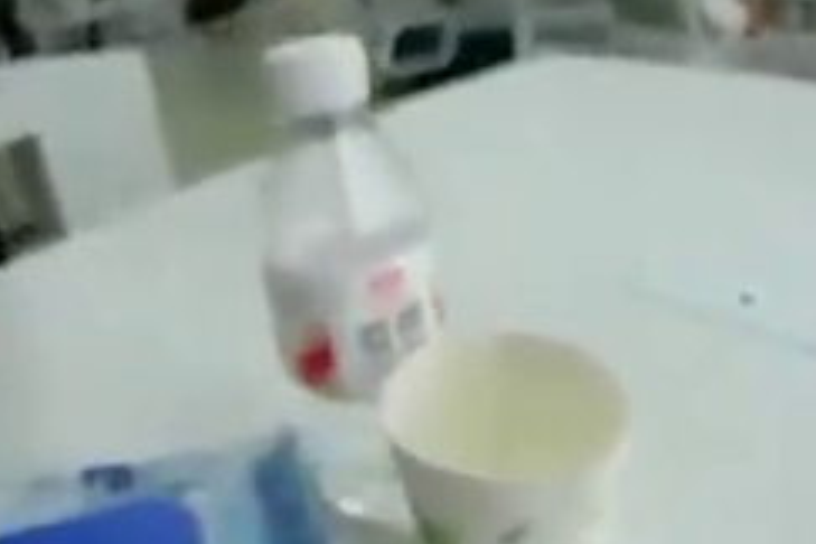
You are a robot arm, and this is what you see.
<question>Once the picture is given a quarter turn to the right, is the bottle at x=354, y=287 positioned higher or lower than the cup at x=508, y=424?</question>
<answer>higher</answer>
<question>Sweeping across the picture rightward, which of the cup at x=508, y=424 or the bottle at x=354, y=287 gets touched first?</question>
<answer>the bottle</answer>
<question>Turn the image a quarter turn anticlockwise: which of the cup at x=508, y=424 or the bottle at x=354, y=287 is then nearer the left-hand edge?</question>
<answer>the bottle</answer>
